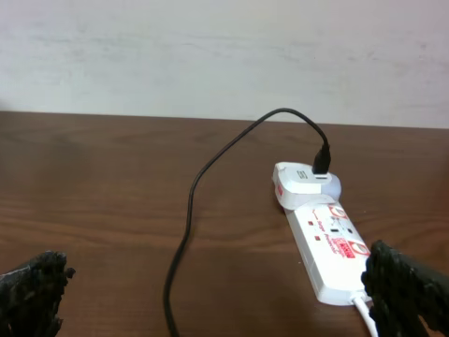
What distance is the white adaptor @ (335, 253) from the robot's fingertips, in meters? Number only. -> 0.236
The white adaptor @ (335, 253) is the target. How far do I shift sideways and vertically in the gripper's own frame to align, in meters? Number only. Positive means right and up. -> 0.123, -0.124
